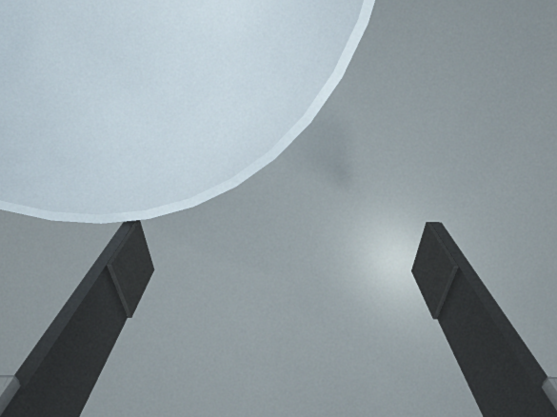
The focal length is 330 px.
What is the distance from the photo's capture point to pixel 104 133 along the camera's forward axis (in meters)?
0.126

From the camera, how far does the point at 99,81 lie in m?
0.131

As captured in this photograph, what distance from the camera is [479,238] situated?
0.162 metres

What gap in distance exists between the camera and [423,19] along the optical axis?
0.430 ft

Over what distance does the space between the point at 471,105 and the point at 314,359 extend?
151 mm

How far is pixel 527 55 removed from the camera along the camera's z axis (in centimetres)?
13.6

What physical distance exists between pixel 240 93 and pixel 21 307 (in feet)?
0.507

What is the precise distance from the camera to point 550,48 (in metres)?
0.135

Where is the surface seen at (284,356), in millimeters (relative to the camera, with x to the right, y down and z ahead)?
(3, 83, 181)

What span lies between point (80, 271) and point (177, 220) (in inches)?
2.20

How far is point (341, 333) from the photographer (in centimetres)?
17.7

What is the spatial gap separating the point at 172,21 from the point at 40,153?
0.224 feet

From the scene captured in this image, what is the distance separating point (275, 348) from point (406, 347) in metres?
0.074

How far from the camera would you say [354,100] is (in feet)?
0.459

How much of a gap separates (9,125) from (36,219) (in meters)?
0.051

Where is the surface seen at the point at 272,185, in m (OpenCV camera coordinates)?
(-0.002, -0.011, 0.150)

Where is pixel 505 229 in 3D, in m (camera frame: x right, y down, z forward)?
(0.114, 0.011, 0.161)

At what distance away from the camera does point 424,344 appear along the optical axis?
0.181 meters
